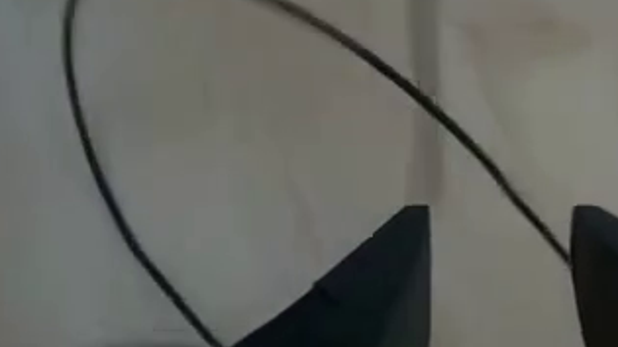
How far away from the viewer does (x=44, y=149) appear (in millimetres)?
202

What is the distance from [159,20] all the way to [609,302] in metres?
0.171

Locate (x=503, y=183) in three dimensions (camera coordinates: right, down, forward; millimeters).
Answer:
(63, 3, 201)

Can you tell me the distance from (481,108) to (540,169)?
28 mm

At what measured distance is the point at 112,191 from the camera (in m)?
0.200

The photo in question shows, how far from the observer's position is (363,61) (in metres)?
0.211

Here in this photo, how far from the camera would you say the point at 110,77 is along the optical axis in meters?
0.208

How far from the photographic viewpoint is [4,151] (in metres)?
0.202

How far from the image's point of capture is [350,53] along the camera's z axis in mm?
211

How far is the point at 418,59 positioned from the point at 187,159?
0.080 meters

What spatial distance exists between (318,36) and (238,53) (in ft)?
0.087

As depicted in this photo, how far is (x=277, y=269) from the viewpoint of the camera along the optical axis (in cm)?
19.5

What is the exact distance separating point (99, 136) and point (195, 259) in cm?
4.7

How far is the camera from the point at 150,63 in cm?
20.9

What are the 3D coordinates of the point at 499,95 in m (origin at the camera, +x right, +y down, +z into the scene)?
(0.065, -0.027, 0.209)

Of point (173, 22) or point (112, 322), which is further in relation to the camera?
point (173, 22)

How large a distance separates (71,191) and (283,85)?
0.222ft

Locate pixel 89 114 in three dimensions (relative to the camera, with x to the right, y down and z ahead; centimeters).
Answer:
(-6.4, -1.8, 20.5)

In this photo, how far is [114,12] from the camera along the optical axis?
8.38 inches
